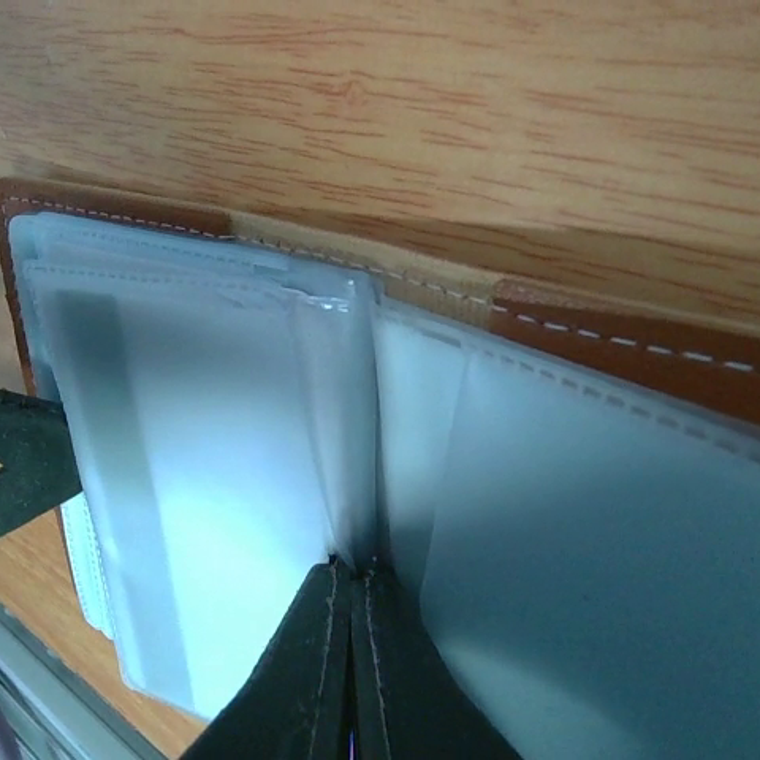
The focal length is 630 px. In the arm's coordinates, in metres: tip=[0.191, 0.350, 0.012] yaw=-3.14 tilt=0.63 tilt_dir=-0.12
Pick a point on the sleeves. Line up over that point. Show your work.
Sleeves: at (209, 459)
Going straight down, the gripper lands at: (365, 581)
Error right in the image: about -0.021 m
Error up in the image: about 0.020 m
Image right, in the arm's axes = (cos(yaw), sin(yaw)) = (cos(-3.14), sin(-3.14)) = (-1.000, -0.002)
Image up, in the arm's axes = (-sin(yaw), cos(yaw)) = (0.002, -1.000)
Move = error right * image right + error up * image up = -0.021 * (-1.000, -0.002) + 0.020 * (0.002, -1.000) = (0.021, -0.020) m
Goal = tip + move = (0.191, 0.350) + (0.021, -0.020) = (0.212, 0.330) m
Length of the move = sqrt(0.021^2 + (-0.020)^2) = 0.029 m
Already lined up (within 0.02 m)? 0.029 >= 0.02, so no
